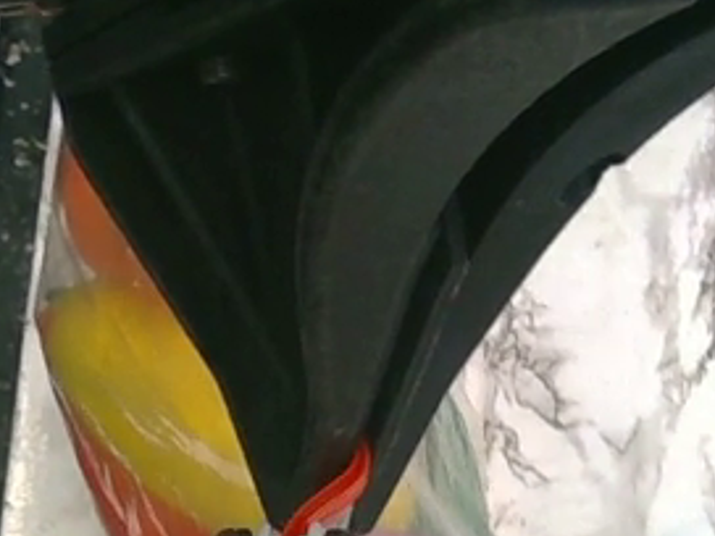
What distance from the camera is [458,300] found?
0.430 feet

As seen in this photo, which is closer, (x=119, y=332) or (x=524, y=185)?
(x=524, y=185)

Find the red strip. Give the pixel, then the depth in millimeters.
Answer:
[332,487], 154 millimeters

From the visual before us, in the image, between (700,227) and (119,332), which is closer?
(119,332)

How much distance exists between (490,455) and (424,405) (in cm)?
28.3

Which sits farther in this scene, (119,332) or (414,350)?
(119,332)

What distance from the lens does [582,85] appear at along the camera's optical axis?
10.6 centimetres

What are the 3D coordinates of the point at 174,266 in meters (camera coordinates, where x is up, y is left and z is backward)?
(0.000, 0.027, -0.155)

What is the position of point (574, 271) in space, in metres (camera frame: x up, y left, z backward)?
(-0.003, -0.095, -0.457)

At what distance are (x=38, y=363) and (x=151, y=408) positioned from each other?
7.24 inches

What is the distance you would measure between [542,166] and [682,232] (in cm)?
37.7

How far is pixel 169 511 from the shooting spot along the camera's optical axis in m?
0.246

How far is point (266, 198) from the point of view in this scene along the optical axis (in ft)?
0.440

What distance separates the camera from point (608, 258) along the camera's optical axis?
1.514 ft

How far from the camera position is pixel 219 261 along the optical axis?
5.61 inches

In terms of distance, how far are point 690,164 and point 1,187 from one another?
30.7cm

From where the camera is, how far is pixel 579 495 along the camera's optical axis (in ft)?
1.377

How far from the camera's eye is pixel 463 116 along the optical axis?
9.5 cm
